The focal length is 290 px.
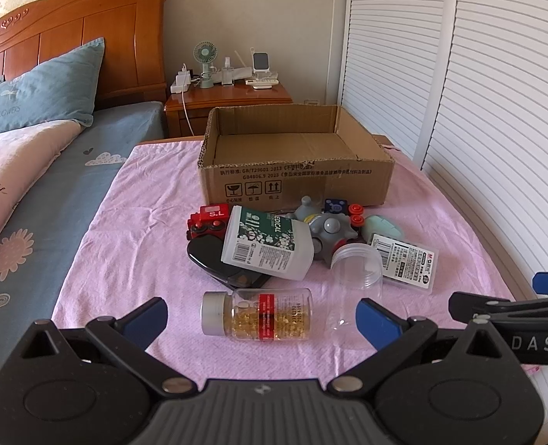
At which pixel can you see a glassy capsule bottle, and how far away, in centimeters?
(262, 315), 21.8 centimeters

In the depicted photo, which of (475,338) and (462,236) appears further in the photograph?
(462,236)

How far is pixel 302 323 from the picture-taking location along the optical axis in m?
0.219

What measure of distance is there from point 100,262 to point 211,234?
0.479 ft

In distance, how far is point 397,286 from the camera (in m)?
0.291

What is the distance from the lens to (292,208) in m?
0.374

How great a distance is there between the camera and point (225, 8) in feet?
3.381

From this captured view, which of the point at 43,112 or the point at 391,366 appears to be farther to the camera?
the point at 43,112

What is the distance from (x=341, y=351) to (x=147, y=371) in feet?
0.689

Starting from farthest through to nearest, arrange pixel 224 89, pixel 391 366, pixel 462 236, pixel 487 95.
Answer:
1. pixel 224 89
2. pixel 487 95
3. pixel 462 236
4. pixel 391 366

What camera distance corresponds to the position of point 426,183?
0.449 m

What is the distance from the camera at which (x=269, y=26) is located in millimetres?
1124

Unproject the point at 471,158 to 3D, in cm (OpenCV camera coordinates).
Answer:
(45.6, -15.2, 54.4)

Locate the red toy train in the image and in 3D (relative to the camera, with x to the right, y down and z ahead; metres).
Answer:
[207,222], at (-0.075, -0.001, 0.325)

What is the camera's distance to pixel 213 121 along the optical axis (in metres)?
0.465

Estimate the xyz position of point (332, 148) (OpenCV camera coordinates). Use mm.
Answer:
(107, -135, 506)

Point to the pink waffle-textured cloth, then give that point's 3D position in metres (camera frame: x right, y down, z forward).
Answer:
[142, 220], at (-0.179, -0.004, 0.365)

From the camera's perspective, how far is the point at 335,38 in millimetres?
1180

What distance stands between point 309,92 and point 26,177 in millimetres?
1297

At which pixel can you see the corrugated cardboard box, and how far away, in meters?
(297, 173), 0.341 meters

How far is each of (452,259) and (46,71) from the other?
4.421 feet
